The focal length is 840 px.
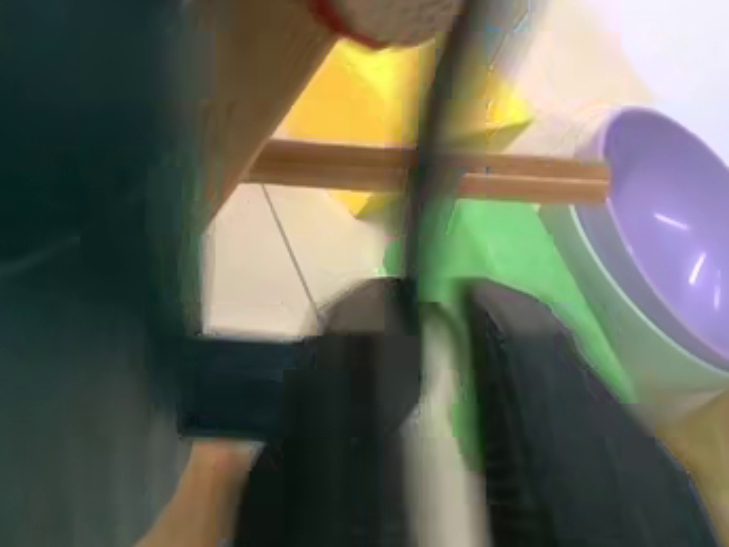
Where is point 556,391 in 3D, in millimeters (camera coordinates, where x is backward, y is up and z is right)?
(-72, -10, 16)

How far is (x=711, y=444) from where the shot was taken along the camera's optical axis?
1.190 ft

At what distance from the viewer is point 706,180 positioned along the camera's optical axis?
16.17 inches

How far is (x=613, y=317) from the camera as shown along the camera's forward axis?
337 millimetres

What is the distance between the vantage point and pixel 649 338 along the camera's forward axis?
0.339m

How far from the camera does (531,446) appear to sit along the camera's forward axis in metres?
0.067

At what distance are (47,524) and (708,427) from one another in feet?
1.125

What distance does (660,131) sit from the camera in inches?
15.89

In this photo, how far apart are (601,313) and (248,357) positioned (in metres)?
0.264

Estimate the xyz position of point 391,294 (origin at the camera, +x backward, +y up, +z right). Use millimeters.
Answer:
(-96, -2, 3)

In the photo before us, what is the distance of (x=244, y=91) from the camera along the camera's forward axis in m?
0.130

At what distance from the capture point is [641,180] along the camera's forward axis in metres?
0.413

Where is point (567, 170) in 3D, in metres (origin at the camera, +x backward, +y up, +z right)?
(-0.159, 0.020, 0.038)

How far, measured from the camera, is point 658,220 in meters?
0.411
